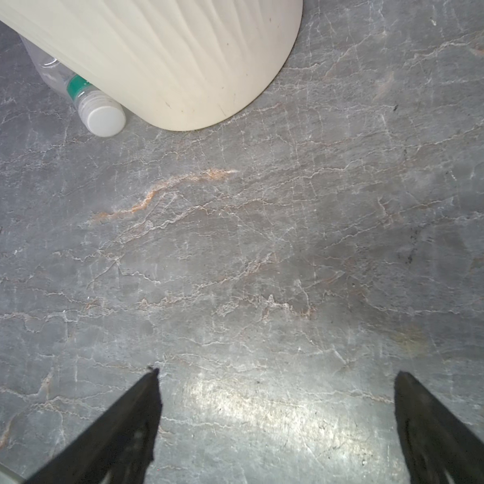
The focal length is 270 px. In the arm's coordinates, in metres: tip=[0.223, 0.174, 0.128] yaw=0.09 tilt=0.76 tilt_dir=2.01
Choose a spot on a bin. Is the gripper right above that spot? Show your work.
Bin: pixel (170, 55)
Going straight down, the gripper lands at: (322, 341)
Gap right in the image ~ -0.083 m
Gap up in the image ~ 0.182 m
Image right, in the arm's axes = (cos(yaw), sin(yaw)) = (cos(0.09), sin(0.09)) = (0.996, 0.090)
Image up, in the arm's axes = (-sin(yaw), cos(yaw)) = (-0.090, 0.996)
Move = gap right * image right + gap up * image up = -0.083 * (0.996, 0.090) + 0.182 * (-0.090, 0.996) = (-0.099, 0.174) m
Goal = tip + move = (0.223, 0.174) + (-0.099, 0.174) = (0.124, 0.348) m
Distance to move = sqrt((-0.099)**2 + 0.174**2) = 0.200 m
Lined up (within 0.02 m)? 0.200 >= 0.02, so no
